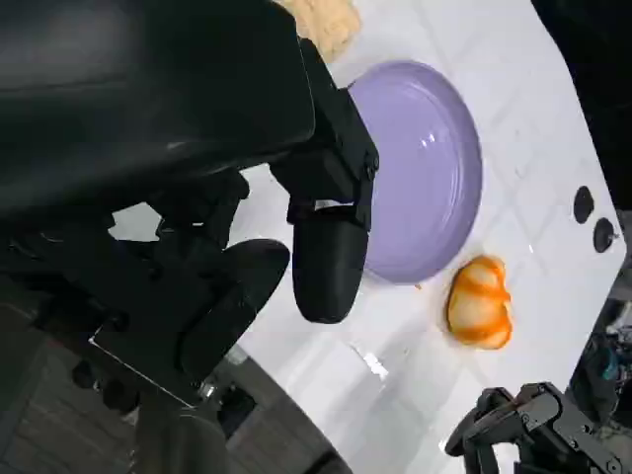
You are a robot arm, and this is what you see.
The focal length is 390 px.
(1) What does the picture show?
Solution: A black robot gripper is over a white table holding a purple plate and a cream and orange bread-like item, with another black gripper at the lower right.
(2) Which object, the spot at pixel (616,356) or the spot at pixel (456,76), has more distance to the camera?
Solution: spot at pixel (616,356)
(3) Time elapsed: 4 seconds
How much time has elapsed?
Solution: 4 seconds have elapsed.
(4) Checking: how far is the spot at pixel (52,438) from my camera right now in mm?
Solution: 784
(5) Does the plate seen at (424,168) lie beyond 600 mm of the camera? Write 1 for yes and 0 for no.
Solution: 0
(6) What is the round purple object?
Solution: A plate
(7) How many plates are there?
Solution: One plate
